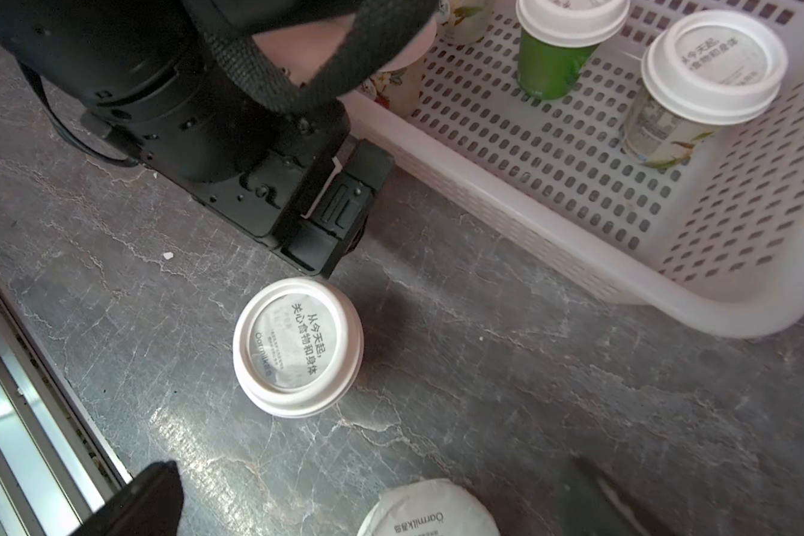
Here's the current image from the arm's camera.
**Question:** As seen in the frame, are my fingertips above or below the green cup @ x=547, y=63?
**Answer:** below

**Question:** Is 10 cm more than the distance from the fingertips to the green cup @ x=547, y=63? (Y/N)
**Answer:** N

